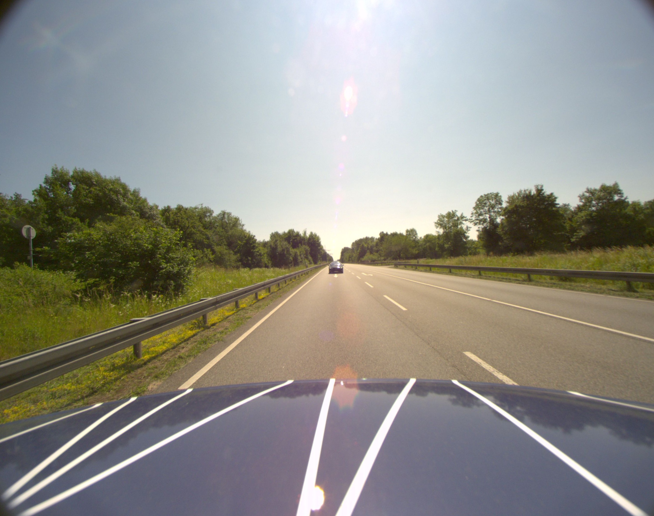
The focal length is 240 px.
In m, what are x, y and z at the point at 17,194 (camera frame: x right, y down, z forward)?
(-52.11, -10.63, 41.61)

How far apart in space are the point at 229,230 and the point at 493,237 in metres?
52.3

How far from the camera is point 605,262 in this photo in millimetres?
12168

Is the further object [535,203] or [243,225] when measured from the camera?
[243,225]

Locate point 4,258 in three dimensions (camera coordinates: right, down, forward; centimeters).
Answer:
(-2270, 5, 1735)

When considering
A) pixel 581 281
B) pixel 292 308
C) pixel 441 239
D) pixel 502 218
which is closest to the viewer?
pixel 292 308

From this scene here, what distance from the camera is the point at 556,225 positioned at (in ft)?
94.4

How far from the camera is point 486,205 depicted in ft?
127

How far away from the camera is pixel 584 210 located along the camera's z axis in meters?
48.3

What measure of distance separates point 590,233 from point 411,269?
40983mm

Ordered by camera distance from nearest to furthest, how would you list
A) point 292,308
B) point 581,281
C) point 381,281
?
point 292,308
point 581,281
point 381,281

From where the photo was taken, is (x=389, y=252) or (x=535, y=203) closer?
(x=535, y=203)

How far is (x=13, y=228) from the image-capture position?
19.7 metres

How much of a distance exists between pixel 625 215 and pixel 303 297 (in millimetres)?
61739

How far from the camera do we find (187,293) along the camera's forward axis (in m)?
9.88

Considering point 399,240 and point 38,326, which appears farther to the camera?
point 399,240

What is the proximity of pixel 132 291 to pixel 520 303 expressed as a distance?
1296 centimetres

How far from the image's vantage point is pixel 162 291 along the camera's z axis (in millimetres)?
8327

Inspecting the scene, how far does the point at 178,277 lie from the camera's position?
891 cm

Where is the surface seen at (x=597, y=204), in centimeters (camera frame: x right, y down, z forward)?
(5058, -994, 4320)

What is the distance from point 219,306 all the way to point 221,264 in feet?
95.0

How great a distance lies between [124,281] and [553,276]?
16808 mm

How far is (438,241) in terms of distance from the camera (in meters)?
73.9
